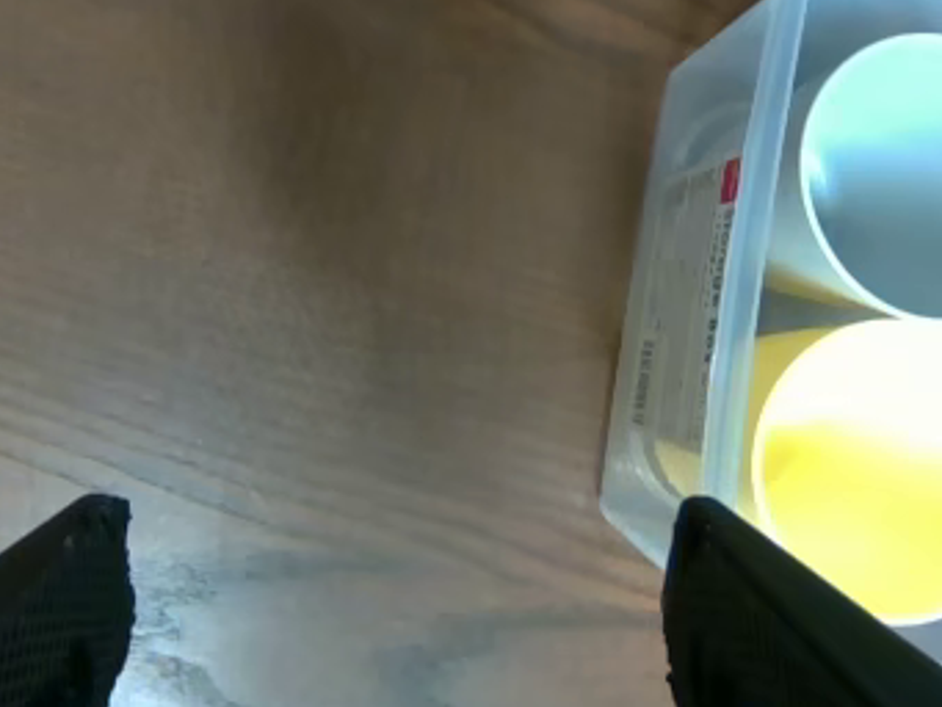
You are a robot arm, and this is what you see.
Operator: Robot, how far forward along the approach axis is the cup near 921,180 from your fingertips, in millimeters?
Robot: 167
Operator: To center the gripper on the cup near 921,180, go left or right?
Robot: right
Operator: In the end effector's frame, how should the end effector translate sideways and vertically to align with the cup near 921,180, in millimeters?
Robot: right 156, down 29
